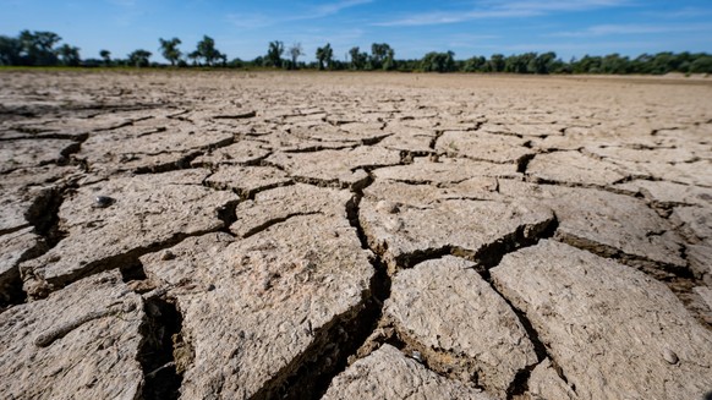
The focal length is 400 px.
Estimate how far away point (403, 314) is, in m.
0.444
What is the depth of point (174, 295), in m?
0.456
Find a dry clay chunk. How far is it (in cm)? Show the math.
Pixel: (126, 220)
Endpoints: (21, 267), (231, 193)
Apparent span = √((231 - 21)² + (267 - 193)²) = 223 px
True span ≈ 34.0 cm
Depth = focal length · true span / apparent span = 400 · 34.0 / 223 = 61.0 cm
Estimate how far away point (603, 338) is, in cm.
42.0
